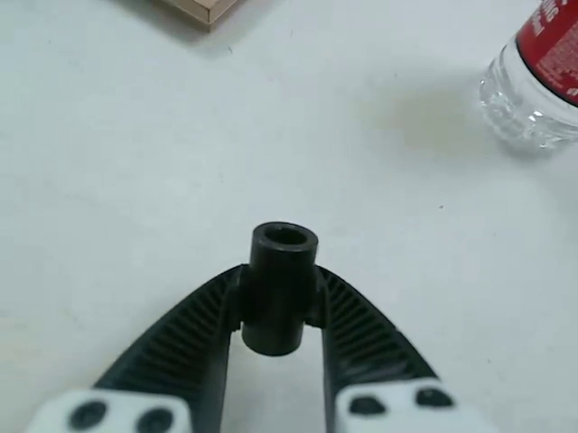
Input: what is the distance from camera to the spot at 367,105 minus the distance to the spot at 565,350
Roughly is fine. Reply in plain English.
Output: That's about 0.04 meters.
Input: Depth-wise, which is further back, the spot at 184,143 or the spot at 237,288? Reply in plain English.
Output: The more distant is the spot at 184,143.
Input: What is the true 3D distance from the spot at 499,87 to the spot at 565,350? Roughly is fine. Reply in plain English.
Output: roughly 0.14 meters
